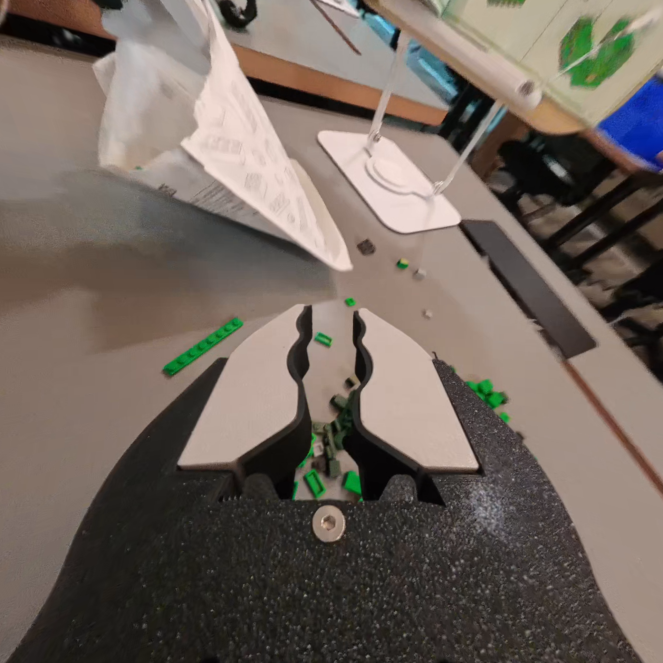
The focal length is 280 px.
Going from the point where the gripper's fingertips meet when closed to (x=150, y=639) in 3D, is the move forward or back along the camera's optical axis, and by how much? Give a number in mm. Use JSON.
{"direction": "back", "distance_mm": 106}

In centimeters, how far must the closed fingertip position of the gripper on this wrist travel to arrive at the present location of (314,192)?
22.9

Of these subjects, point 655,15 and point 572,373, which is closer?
point 655,15

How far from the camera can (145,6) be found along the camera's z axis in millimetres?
167

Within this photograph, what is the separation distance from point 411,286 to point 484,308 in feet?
0.34

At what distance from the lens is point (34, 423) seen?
0.15 metres

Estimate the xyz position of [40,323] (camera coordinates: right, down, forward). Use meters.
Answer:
(-0.188, -0.005, 0.180)

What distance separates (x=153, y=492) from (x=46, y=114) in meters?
0.40

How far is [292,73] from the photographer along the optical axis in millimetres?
431

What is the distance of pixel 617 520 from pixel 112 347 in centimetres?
44.0

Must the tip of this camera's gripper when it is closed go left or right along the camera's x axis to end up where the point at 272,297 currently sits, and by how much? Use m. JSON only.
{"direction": "left", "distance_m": 0.054}

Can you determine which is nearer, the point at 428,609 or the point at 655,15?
the point at 428,609

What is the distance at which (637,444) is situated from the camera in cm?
31.2

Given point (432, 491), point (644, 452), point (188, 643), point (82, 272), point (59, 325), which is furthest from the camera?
point (644, 452)

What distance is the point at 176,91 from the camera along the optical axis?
0.689 feet

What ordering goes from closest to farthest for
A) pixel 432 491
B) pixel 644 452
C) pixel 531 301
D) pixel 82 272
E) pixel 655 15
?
pixel 432 491, pixel 82 272, pixel 655 15, pixel 644 452, pixel 531 301

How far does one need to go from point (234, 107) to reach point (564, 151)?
1.77 metres

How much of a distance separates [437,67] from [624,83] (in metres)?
3.51

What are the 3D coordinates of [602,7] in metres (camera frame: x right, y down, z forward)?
(0.235, -0.281, 0.241)

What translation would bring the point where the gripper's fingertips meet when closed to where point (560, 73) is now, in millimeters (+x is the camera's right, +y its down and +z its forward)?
(219, -237, 123)

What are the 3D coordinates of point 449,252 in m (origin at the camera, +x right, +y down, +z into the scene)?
(0.165, -0.111, 0.389)

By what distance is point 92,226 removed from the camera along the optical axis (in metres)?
0.23

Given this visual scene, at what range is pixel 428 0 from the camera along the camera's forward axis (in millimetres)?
279

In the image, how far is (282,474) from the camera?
74 millimetres

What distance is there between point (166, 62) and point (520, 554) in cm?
31.2

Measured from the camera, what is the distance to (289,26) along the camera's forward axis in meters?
0.51
